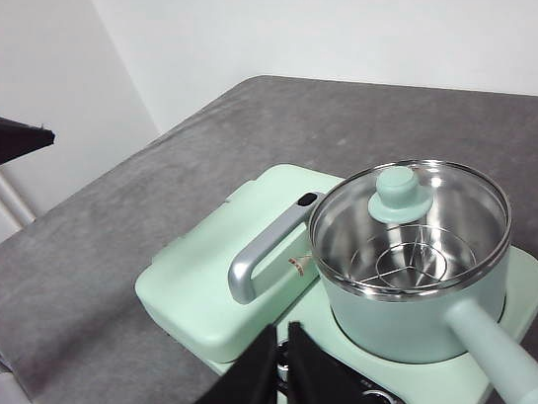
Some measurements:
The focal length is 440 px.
Would a rightward sideways sweep of the gripper, in the camera's view, be the direction that could clip the pot handle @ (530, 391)?

yes

Towing the pot handle and the lid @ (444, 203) away from the lens together, is the pot handle the trailing one?

yes

In OpenGL-style texture coordinates with v = 0 at the bottom of the image, which has the smaller v, the pot handle or the lid?

the pot handle

If the camera were level and pointing due north, would the pot handle be toward the west or east?

east

